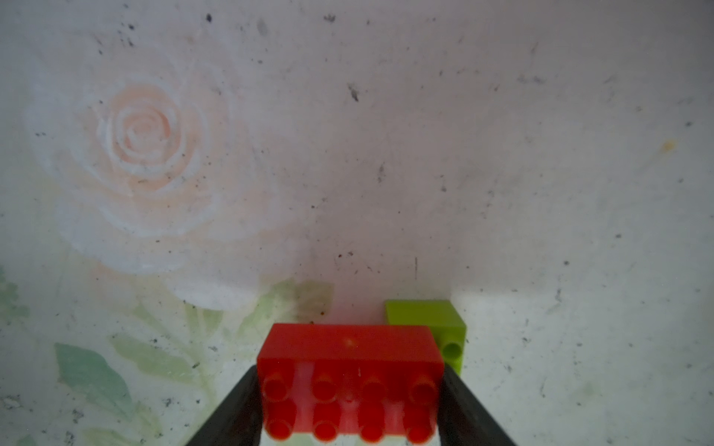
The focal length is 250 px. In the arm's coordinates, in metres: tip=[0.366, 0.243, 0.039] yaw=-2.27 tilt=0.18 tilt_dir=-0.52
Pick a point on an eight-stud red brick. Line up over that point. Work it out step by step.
Eight-stud red brick: at (349, 348)
Going straight down, the gripper lands at: (352, 375)
Gap right in the picture ≈ -0.001 m
Gap up in the picture ≈ 0.016 m
Picture right, in the arm's axes = (cos(yaw), sin(yaw)) = (cos(-2.27), sin(-2.27)) = (-0.644, -0.765)
Picture up, in the arm's axes = (-sin(yaw), cos(yaw)) = (0.765, -0.644)
Move = gap right · picture right + gap up · picture up = -0.001 · (-0.644, -0.765) + 0.016 · (0.765, -0.644) = (0.013, -0.010) m
Target = tip + move = (0.366, 0.243) + (0.013, -0.010) = (0.379, 0.233) m
Distance to move = √(0.013² + (-0.010)²) = 0.016 m
Lined up before moving (within 0.02 m)? 0.016 < 0.02, so yes
